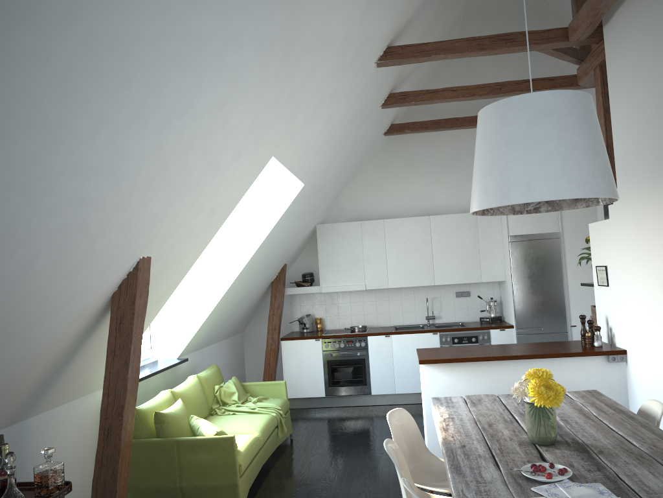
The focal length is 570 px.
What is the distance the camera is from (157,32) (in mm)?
2125

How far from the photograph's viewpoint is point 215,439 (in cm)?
403

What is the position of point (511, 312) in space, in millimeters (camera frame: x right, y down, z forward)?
(2240, 795, 7159)

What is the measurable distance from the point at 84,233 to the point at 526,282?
5645 mm

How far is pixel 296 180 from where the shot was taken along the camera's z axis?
5374 millimetres

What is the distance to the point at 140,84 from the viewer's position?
7.37 feet

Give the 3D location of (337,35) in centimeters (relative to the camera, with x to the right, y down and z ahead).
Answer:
(4, -140, 377)

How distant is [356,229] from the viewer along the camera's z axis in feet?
24.9

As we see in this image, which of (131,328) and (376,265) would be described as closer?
(131,328)

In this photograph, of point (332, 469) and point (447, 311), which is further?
point (447, 311)

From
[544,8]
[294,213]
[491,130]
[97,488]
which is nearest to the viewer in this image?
[491,130]

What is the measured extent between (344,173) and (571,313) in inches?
128

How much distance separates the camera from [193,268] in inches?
226

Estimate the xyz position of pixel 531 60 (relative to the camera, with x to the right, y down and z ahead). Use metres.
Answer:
(2.73, -2.57, 7.86)

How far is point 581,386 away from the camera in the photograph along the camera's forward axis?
4.75 metres

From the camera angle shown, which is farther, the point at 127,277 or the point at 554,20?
the point at 554,20

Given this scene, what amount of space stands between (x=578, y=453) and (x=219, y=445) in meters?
2.41

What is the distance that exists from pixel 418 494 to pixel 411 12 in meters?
3.85

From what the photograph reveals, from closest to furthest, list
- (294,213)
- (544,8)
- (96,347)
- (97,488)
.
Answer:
(97,488)
(96,347)
(294,213)
(544,8)

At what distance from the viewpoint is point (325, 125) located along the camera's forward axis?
16.2 ft

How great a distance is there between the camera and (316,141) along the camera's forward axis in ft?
16.5

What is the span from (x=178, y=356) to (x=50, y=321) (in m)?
2.95

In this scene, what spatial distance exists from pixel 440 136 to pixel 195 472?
220 inches
